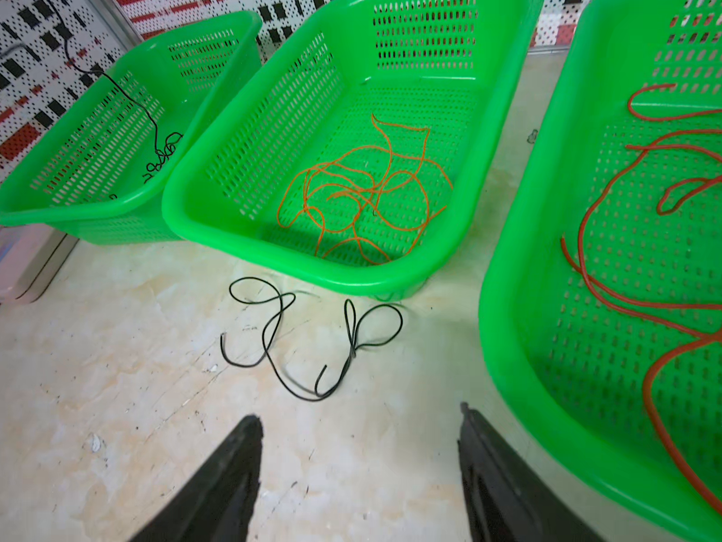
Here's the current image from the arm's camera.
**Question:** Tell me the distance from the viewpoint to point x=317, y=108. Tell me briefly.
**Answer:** It's about 40.2 cm away.

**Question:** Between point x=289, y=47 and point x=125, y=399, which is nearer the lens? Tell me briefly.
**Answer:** That would be point x=125, y=399.

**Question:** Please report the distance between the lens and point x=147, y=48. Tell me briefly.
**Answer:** 49.9 cm, roughly.

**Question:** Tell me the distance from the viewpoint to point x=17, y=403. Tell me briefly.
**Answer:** About 31.4 cm.

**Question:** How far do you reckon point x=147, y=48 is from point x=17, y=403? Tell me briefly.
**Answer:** They're about 51.3 cm apart.

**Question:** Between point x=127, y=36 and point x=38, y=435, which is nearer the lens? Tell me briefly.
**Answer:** Point x=38, y=435 is closer to the camera.

